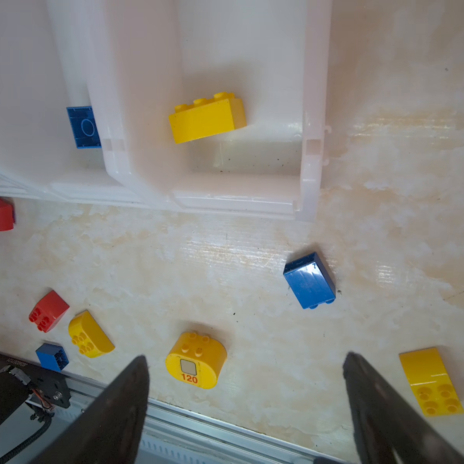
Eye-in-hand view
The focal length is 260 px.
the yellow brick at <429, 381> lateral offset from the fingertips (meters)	right: 0.159
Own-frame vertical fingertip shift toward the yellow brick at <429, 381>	down
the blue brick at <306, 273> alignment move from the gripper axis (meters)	right: 0.054; down: 0.049
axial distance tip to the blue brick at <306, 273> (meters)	0.118
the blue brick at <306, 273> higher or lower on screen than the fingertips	higher
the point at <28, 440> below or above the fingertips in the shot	below
